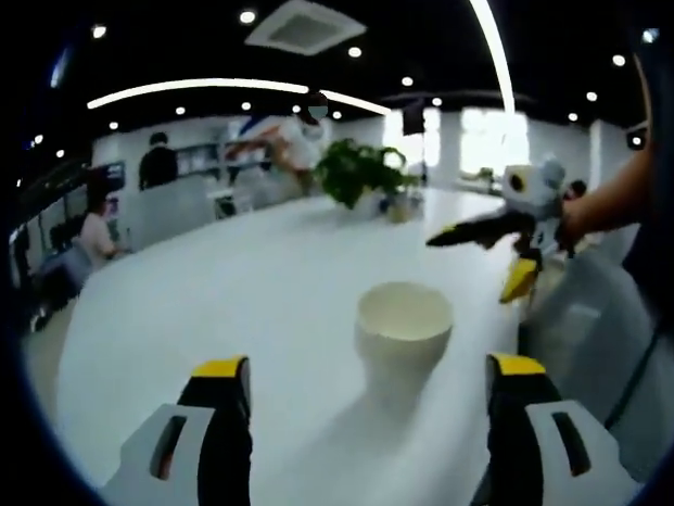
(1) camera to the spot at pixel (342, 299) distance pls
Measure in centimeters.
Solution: ~37.8 centimeters.
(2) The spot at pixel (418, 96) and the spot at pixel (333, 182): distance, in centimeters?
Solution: ~481.3 centimeters.
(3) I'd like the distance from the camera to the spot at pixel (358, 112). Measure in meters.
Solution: ~5.780 meters.
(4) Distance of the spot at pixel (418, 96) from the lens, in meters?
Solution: ~3.967 meters.
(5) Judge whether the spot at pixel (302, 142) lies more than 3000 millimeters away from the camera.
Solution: No.
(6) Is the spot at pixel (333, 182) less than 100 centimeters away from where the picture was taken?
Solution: Yes.
